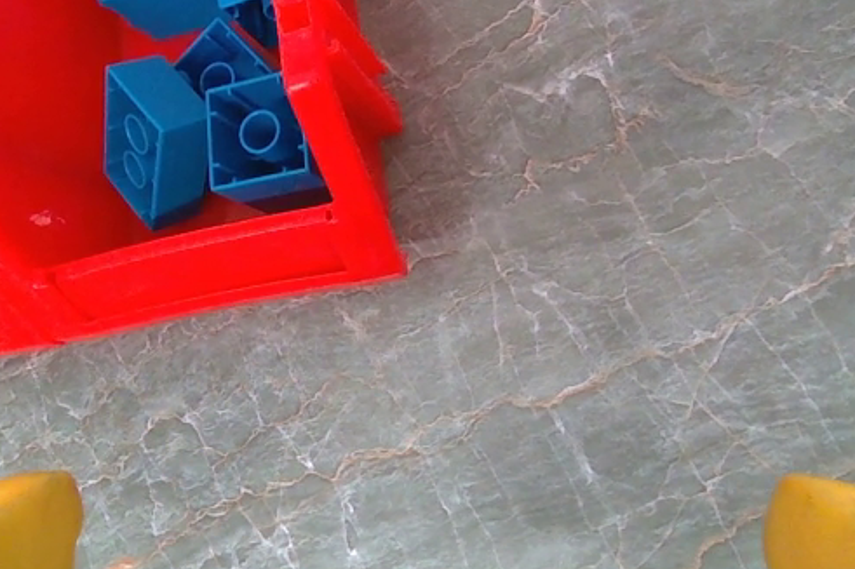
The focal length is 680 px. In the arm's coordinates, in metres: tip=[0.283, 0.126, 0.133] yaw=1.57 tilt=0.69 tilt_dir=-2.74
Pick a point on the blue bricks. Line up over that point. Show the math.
Blue bricks: pixel (192, 127)
Spot straight below the gripper: (547, 433)
Gap right in the image ≈ -0.098 m
Gap up in the image ≈ 0.092 m
Image right, in the arm's axes = (cos(yaw), sin(yaw)) = (cos(1.57), sin(1.57)) = (0.001, 1.000)
Image up, in the arm's axes = (-sin(yaw), cos(yaw)) = (-1.000, 0.001)
Move = gap right · image right + gap up · image up = -0.098 · (0.001, 1.000) + 0.092 · (-1.000, 0.001) = (-0.092, -0.098) m
Target = tip + move = (0.283, 0.126) + (-0.092, -0.098) = (0.191, 0.028) m
Length of the move = √((-0.092)² + (-0.098)²) = 0.134 m
Lined up already (within 0.02 m)? 0.134 ≥ 0.02, so no
